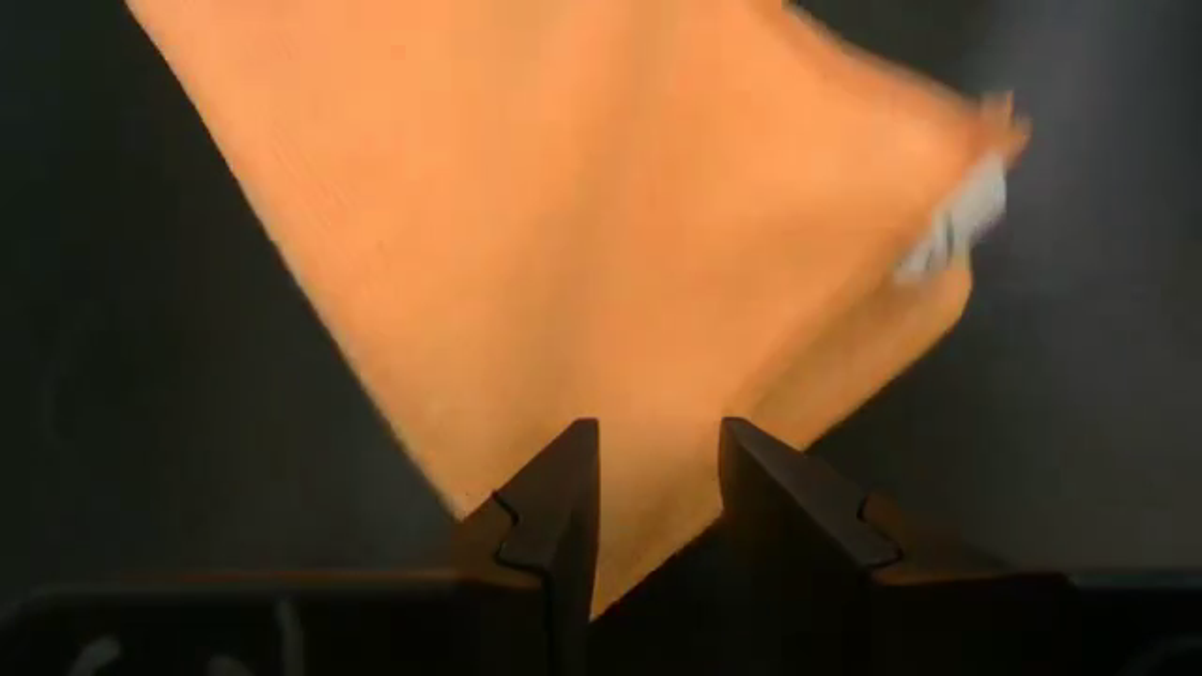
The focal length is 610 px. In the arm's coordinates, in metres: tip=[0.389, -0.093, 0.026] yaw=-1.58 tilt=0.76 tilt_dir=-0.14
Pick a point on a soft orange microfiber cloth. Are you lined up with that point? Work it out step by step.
Soft orange microfiber cloth: pixel (598, 196)
Going straight down, the gripper lands at: (647, 465)
Gap right in the image ≈ -0.012 m
Gap up in the image ≈ 0.059 m
Image right, in the arm's axes = (cos(yaw), sin(yaw)) = (cos(-1.58), sin(-1.58)) = (-0.009, -1.000)
Image up, in the arm's axes = (-sin(yaw), cos(yaw)) = (1.000, -0.009)
Move = gap right × image right + gap up × image up = -0.012 × (-0.009, -1.000) + 0.059 × (1.000, -0.009) = (0.059, 0.011) m
New position = tip + move = (0.389, -0.093) + (0.059, 0.011) = (0.448, -0.082) m
Distance to move = √(0.059² + 0.011²) = 0.060 m
Lined up (within 0.02 m)? 0.060 ≥ 0.02, so no
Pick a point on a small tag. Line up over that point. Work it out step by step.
Small tag: pixel (949, 224)
Going straight down, the gripper lands at: (647, 465)
Gap right in the image ≈ 0.070 m
Gap up in the image ≈ 0.054 m
Image right, in the arm's axes = (cos(yaw), sin(yaw)) = (cos(-1.58), sin(-1.58)) = (-0.009, -1.000)
Image up, in the arm's axes = (-sin(yaw), cos(yaw)) = (1.000, -0.009)
Move = gap right × image right + gap up × image up = 0.070 × (-0.009, -1.000) + 0.054 × (1.000, -0.009) = (0.053, -0.070) m
New position = tip + move = (0.389, -0.093) + (0.053, -0.070) = (0.442, -0.163) m
Distance to move = √(0.053² + (-0.070)²) = 0.088 m
Lined up before moving (within 0.02 m)? 0.088 ≥ 0.02, so no
